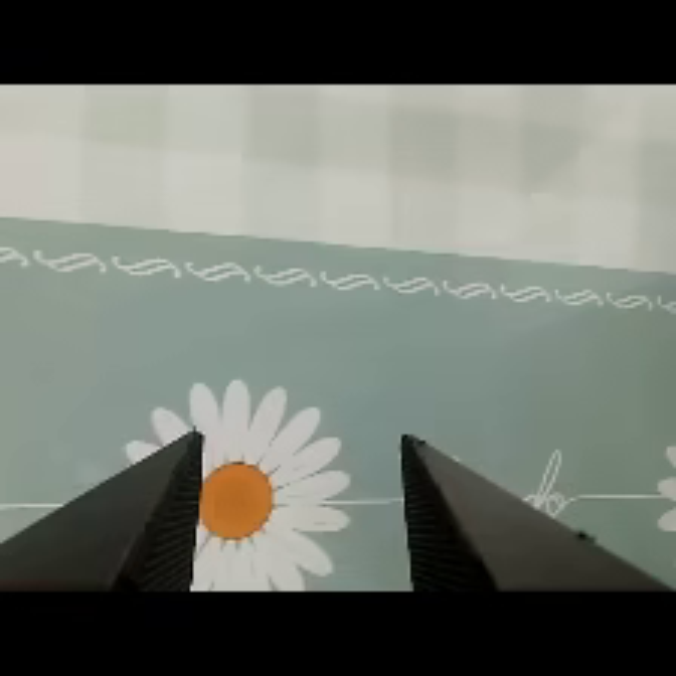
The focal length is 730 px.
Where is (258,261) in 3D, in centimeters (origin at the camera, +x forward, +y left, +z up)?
(36.5, 2.8, 4.5)

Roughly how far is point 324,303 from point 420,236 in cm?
6.6

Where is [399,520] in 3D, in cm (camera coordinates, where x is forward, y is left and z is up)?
(38.3, -4.5, -9.0)

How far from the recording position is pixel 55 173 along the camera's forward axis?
33.9 cm

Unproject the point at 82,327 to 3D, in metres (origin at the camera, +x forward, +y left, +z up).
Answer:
(0.340, 0.109, 0.011)

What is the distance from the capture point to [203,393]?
13.99 inches

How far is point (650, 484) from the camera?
429 mm

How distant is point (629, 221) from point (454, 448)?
17.3 cm

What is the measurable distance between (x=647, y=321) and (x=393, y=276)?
0.536 ft

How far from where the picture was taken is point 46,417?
0.34 metres

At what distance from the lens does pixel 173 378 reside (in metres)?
0.35

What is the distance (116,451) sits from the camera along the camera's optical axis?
34.3cm

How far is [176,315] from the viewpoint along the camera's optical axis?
1.157 feet

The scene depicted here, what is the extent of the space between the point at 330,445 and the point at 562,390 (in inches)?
5.57

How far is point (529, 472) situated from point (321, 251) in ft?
0.56

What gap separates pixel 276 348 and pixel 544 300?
0.16 meters

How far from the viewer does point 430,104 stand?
39.3cm

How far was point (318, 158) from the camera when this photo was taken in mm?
374
